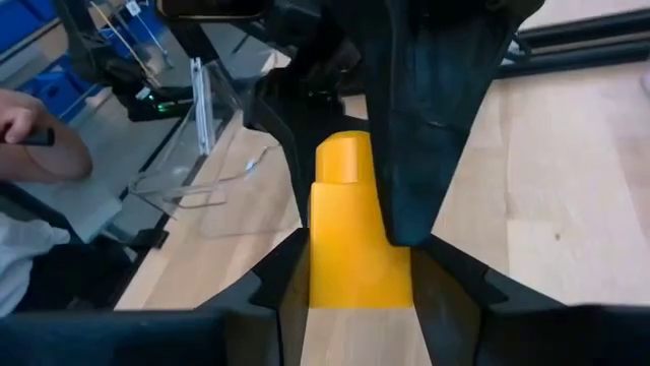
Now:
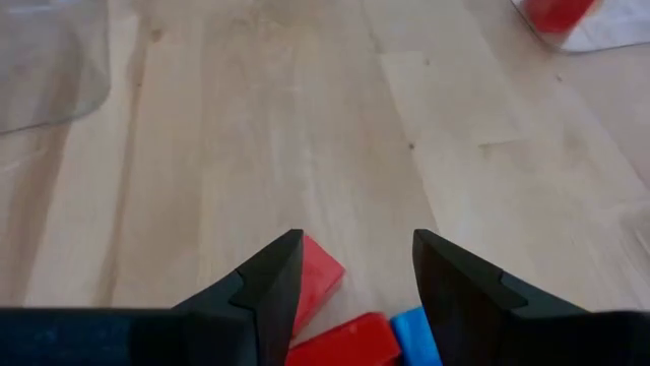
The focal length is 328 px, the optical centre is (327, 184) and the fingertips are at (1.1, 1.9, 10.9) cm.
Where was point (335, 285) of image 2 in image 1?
out of view
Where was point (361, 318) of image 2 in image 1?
out of view
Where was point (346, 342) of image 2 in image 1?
out of view
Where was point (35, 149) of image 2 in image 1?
[256, 248]
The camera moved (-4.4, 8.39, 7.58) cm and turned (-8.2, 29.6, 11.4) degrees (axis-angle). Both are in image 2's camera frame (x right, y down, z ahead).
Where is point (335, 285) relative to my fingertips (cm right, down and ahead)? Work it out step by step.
Match in image 1: out of view, so can't triangulate
Estimated depth: about 15.6 cm
Right of the camera = (x - centre x) * depth / focal length = (335 - 327) * 15.6 / 328 = 0.4 cm
Down from the camera = (y - centre y) * depth / focal length = (285 - 184) * 15.6 / 328 = 4.8 cm
Offset = (right, down, depth) - fingertips = (0.4, 4.8, 15.6) - (1.1, 1.9, 10.9) = (-0.7, 2.9, 4.7) cm
If I closed now, would that point be between the fingertips? no
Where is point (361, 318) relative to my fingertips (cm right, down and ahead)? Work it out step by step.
Match in image 1: out of view, so can't triangulate
Estimated depth: about 14.4 cm
Right of the camera = (x - centre x) * depth / focal length = (361 - 327) * 14.4 / 328 = 1.5 cm
Down from the camera = (y - centre y) * depth / focal length = (318 - 184) * 14.4 / 328 = 5.9 cm
Offset = (right, down, depth) - fingertips = (1.5, 5.9, 14.4) - (1.1, 1.9, 10.9) = (0.4, 4.0, 3.5) cm
If I closed now, would that point be between the fingertips? no
